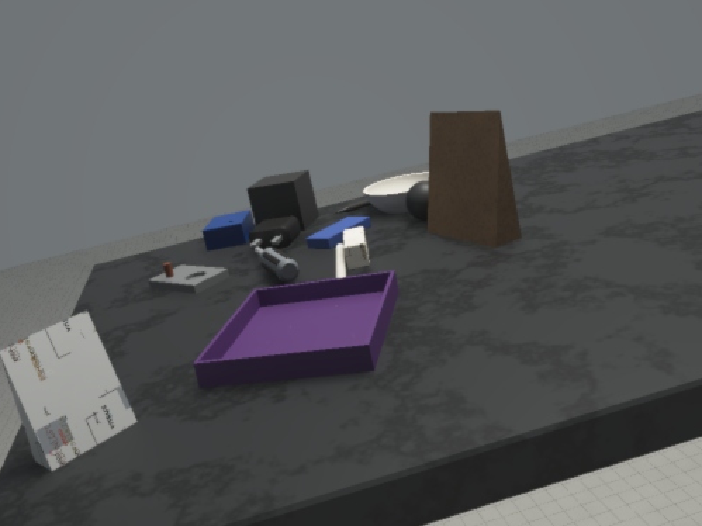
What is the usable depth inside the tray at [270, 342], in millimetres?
14 millimetres.
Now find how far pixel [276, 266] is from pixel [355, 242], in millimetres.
70 millimetres.
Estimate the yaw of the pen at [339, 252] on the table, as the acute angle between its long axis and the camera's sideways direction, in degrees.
89 degrees.
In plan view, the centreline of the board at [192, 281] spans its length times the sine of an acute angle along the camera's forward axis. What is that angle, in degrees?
40 degrees.
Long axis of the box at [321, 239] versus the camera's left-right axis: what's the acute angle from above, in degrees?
52 degrees.
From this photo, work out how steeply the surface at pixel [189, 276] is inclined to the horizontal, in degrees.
3 degrees.
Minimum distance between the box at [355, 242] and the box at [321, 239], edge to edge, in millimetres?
27 millimetres.
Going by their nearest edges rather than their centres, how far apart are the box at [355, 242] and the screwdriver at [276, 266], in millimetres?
41 millimetres.
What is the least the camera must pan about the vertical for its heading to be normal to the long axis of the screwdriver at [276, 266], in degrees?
67 degrees.
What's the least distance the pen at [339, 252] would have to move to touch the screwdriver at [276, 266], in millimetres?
31 millimetres.
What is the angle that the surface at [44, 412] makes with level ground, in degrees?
72 degrees.
